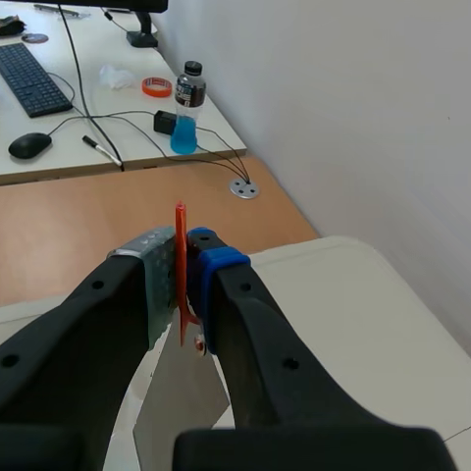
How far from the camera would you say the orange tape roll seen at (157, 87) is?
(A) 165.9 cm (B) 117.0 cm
B

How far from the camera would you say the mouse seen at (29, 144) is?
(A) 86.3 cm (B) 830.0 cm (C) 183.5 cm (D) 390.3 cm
A

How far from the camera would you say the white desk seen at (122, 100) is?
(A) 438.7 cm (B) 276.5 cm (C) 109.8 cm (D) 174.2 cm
C

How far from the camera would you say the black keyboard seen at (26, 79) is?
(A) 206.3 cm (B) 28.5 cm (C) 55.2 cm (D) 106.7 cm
D

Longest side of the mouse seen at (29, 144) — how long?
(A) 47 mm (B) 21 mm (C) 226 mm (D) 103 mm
D

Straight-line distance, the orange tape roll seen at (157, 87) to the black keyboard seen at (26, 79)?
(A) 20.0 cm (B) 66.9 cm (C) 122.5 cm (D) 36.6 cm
D

